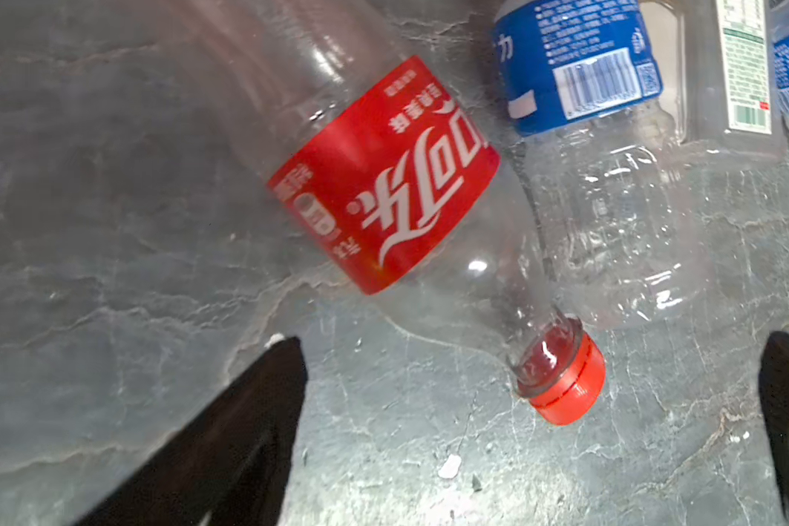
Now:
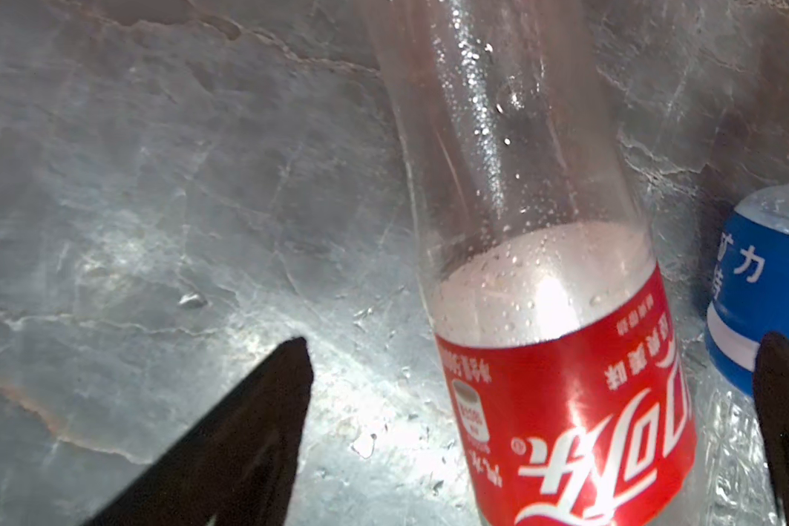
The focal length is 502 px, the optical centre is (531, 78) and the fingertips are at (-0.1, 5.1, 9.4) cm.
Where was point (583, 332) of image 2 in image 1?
[359, 103]
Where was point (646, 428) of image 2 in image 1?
[440, 151]
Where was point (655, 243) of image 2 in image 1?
[453, 82]
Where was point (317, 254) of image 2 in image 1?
[160, 213]
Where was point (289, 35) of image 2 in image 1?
[49, 47]
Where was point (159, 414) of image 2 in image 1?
[64, 409]
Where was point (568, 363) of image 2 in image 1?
[357, 128]
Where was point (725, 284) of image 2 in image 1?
[504, 76]
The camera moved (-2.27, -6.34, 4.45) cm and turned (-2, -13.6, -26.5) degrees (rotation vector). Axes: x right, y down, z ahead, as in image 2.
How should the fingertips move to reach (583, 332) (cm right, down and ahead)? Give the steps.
Same point in image 1: (359, 103)
Lens distortion: small
Without the rotation = (359, 103) rotated by (2, 13.6, 26.5) degrees = (491, 36)
Parallax in y = 36 - 332 = -296 px
Pixels from centre = 36 - 78 = -42 px
Depth = (focal length * move down - pixels from centre * move ahead) / parallax = (502 * (-6.34) - (-42) * 4.45) / (-296) = (-3182.68 - (-186.9)) / (-296) = -2995.78 / (-296) = 10.1 cm
Right of the camera: about 1.0 cm
Down from the camera: about 4.8 cm
Offset = (right, down, depth) - fingertips = (1.0, 4.8, 10.1) - (-0.1, 5.1, 9.4) = (1.1, -0.3, 0.7) cm
Would the fingertips close on that exact spot? maybe
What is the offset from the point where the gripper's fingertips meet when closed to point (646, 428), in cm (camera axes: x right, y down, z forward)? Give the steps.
Same point in image 1: (440, 151)
Lens distortion: small
Without the rotation = (440, 151) rotated by (2, 13.6, 26.5) degrees = (538, 112)
Parallax in y = 112 - 428 = -316 px
Pixels from centre = 112 - 78 = 34 px
Depth = (focal length * move down - pixels from centre * move ahead) / parallax = (502 * (-6.34) - 34 * 4.45) / (-316) = (-3182.68 - 151.3) / (-316) = -3333.98 / (-316) = 10.6 cm
Right of the camera: about 2.4 cm
Down from the camera: about 7.0 cm
Offset = (right, down, depth) - fingertips = (2.4, 7.0, 10.6) - (-0.1, 5.1, 9.4) = (2.5, 1.9, 1.2) cm
Would the fingertips close on that exact spot? no
